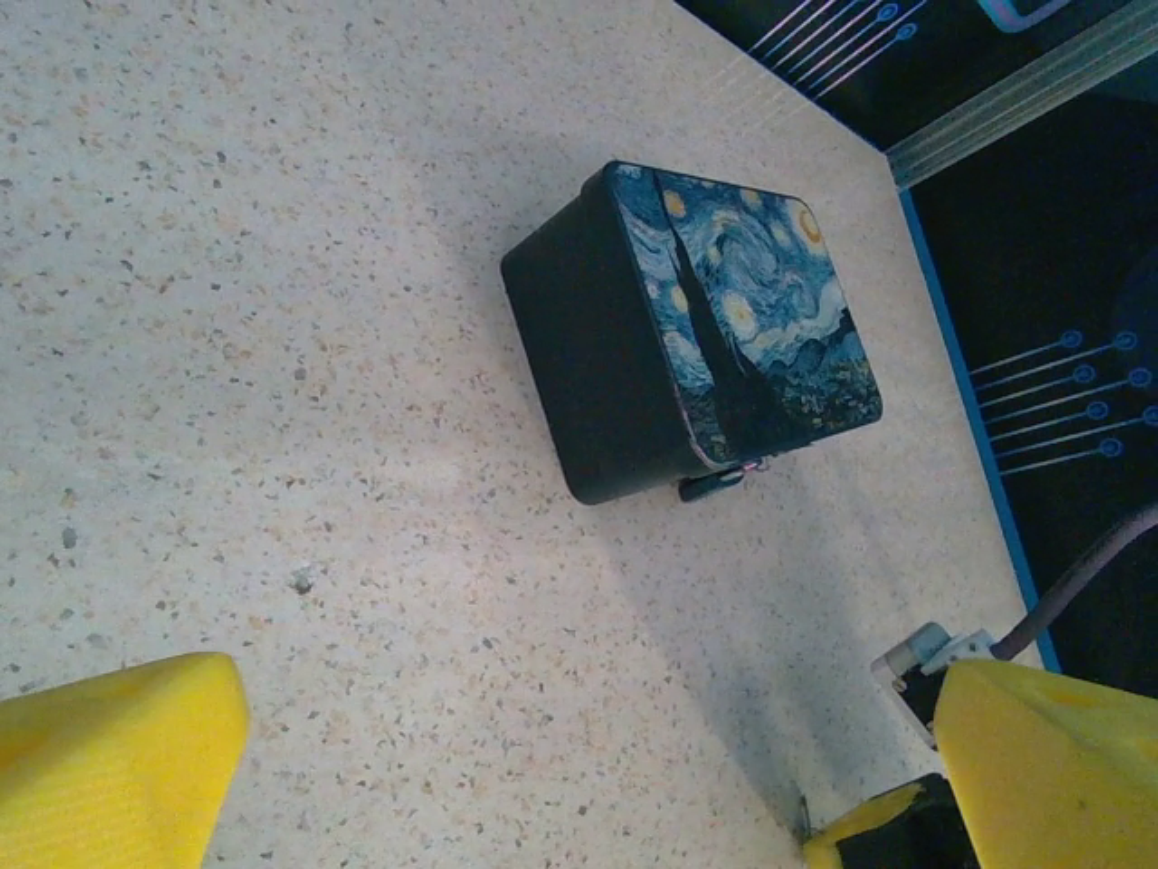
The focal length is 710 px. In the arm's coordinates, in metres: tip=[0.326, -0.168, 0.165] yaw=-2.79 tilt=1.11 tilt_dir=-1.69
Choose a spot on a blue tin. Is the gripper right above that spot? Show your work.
Blue tin: pixel (724, 344)
Where the gripper would land: (226, 729)
Error right in the image ≈ 0.140 m
Error up in the image ≈ 0.149 m
Image right, in the arm's axes = (cos(yaw), sin(yaw)) = (cos(-2.79), sin(-2.79)) = (-0.939, -0.344)
Image up, in the arm's axes = (-sin(yaw), cos(yaw)) = (0.344, -0.939)
Move = error right * image right + error up * image up = 0.140 * (-0.939, -0.344) + 0.149 * (0.344, -0.939) = (-0.080, -0.188) m
Target = tip + move = (0.326, -0.168) + (-0.080, -0.188) = (0.246, -0.356) m
Length of the move = sqrt((-0.080)^2 + (-0.188)^2) = 0.204 m
Lined up (within 0.02 m)? 0.204 >= 0.02, so no
